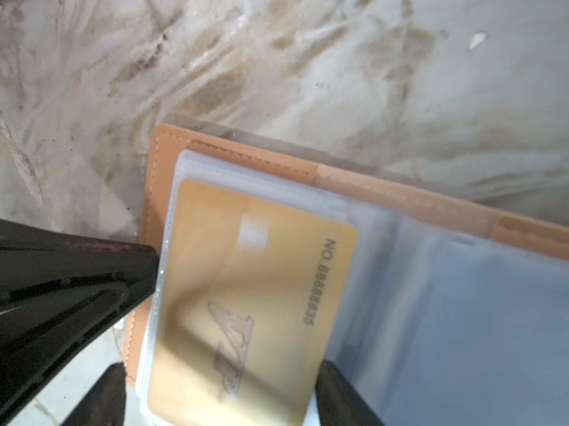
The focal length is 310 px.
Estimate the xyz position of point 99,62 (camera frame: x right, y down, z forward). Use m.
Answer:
(-0.074, -0.056, 0.111)

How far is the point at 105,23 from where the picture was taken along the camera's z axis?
0.108 metres

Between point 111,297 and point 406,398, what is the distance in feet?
0.302

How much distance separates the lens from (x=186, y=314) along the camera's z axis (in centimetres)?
9.9

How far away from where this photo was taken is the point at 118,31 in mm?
107

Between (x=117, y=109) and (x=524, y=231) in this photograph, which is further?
(x=117, y=109)

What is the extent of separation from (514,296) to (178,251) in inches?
3.48

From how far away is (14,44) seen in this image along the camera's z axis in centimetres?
11.9

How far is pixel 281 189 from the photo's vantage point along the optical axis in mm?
90

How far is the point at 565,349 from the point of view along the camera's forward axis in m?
0.087

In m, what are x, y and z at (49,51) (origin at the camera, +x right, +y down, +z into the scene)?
(-0.102, -0.066, 0.115)

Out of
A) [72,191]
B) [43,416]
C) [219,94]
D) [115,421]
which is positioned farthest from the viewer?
[43,416]

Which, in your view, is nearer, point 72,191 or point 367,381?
point 367,381

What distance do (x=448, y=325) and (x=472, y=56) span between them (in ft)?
0.208

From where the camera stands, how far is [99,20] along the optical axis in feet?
0.353

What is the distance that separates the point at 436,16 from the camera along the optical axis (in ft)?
0.288

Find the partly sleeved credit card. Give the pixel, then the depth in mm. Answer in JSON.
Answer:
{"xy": [244, 310], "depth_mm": 94}

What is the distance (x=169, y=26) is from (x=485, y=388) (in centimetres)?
13.6
